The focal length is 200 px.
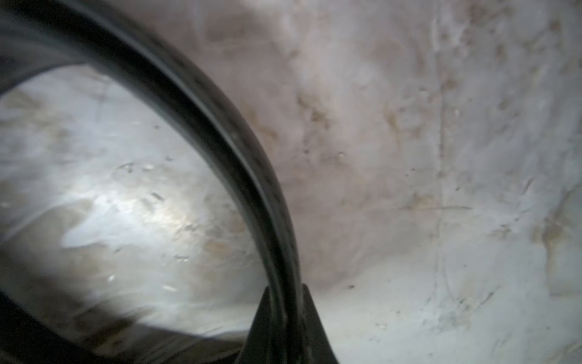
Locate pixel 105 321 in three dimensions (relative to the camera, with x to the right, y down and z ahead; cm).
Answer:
(-7.8, 5.6, 8.7)

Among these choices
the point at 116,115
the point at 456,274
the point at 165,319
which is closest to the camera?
the point at 116,115

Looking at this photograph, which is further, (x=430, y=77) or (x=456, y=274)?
(x=456, y=274)

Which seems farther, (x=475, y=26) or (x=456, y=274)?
(x=456, y=274)

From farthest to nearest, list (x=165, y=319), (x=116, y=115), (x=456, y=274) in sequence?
(x=456, y=274), (x=165, y=319), (x=116, y=115)

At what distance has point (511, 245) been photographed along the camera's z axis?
11.6 cm

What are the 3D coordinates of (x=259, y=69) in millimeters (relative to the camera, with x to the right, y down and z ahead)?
(-9, -36, 69)

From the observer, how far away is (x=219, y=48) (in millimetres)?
66

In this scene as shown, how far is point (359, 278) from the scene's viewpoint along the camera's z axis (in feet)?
0.341

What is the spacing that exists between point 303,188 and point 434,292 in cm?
10.1

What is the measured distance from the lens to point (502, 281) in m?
0.124

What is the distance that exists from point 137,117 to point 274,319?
3.18 inches

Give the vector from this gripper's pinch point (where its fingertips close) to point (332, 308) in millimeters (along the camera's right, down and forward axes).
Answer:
(23, 12, 12)

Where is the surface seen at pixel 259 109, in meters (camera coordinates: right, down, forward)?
(-0.010, -0.024, 0.073)

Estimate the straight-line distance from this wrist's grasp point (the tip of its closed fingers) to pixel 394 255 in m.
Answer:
0.057

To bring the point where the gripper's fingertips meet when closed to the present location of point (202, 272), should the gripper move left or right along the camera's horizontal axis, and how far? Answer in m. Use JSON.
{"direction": "left", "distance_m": 0.037}

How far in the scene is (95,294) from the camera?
0.083 meters

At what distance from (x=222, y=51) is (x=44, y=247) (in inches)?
3.64

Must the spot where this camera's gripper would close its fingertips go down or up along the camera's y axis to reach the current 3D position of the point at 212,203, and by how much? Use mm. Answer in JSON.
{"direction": "up", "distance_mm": 43}

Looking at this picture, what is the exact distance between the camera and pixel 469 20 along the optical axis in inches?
3.00

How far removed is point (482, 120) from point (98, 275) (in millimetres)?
172

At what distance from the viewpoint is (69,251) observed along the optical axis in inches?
3.02

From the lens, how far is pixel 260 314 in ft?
0.246

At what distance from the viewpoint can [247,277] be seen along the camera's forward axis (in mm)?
93

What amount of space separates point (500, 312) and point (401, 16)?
6.95 inches

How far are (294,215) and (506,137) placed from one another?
0.103m

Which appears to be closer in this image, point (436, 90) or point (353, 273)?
point (436, 90)
